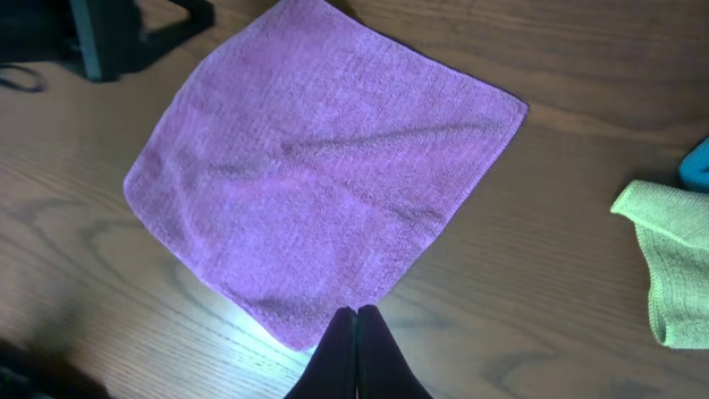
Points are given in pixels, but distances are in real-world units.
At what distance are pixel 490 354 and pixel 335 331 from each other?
28.7 centimetres

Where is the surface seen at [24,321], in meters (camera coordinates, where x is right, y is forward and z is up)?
(-0.391, 0.429, -0.144)

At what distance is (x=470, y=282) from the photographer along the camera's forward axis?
31.9 centimetres

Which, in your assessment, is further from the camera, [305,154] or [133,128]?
[133,128]

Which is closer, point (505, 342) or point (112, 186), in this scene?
point (505, 342)

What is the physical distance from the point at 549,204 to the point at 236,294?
0.30m

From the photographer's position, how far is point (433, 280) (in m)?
0.33

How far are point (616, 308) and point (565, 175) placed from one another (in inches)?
4.51

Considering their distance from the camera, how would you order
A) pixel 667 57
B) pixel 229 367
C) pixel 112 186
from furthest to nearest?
pixel 112 186 > pixel 229 367 > pixel 667 57

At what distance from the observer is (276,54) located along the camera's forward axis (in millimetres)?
353

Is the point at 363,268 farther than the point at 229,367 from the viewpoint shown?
No

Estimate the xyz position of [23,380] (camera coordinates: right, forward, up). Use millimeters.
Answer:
(-364, 399, -199)

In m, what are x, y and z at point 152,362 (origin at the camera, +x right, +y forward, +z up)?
(-0.217, 0.391, -0.175)

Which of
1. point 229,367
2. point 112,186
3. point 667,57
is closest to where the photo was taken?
point 667,57

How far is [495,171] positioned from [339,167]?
0.14 m

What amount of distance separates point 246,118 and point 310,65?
3.20 inches

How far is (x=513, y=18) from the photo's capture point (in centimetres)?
31.0

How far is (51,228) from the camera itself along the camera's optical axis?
1.373 feet

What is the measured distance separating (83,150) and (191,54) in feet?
0.55

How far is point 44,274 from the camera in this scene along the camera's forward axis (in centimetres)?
42.2

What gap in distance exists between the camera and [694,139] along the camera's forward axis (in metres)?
0.28

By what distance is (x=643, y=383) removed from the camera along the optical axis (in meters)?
0.29

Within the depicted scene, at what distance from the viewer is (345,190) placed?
33.9cm
